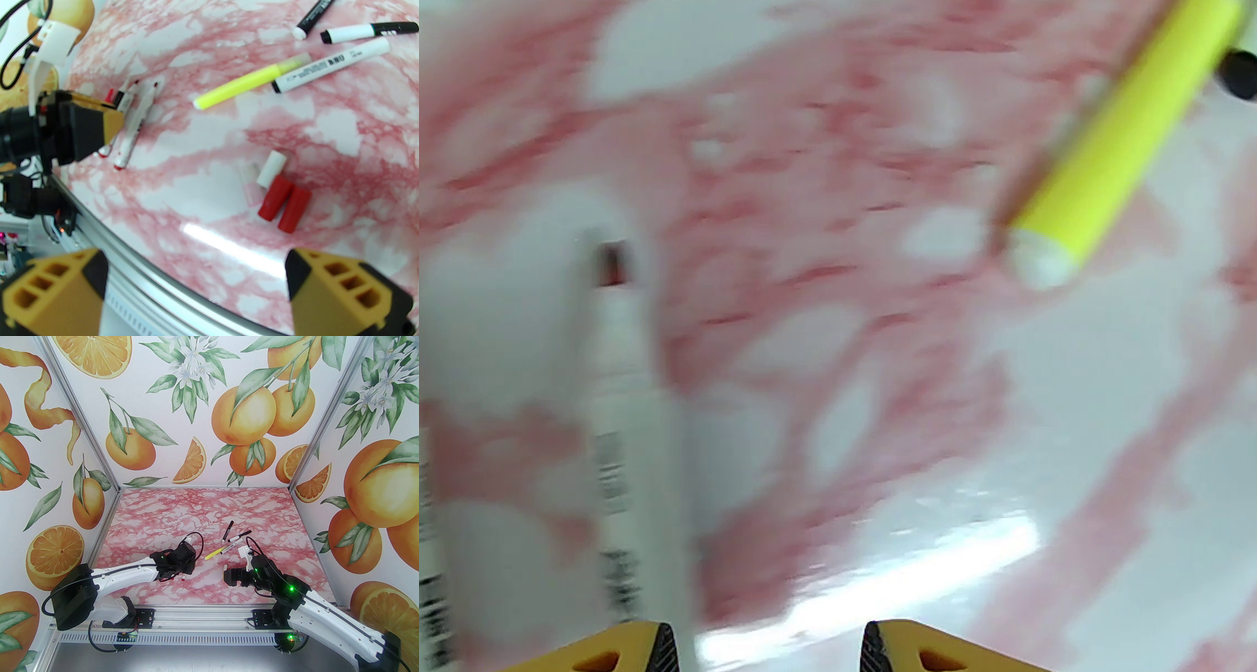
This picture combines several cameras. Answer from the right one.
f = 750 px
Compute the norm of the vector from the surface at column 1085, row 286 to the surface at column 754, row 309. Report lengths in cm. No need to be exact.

Approximately 7 cm

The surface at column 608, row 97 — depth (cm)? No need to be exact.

Approximately 13 cm

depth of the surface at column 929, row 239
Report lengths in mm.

Approximately 150 mm

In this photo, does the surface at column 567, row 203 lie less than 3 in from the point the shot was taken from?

No

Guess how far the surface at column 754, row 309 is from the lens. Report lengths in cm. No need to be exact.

Approximately 14 cm

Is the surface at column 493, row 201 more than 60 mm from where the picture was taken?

Yes

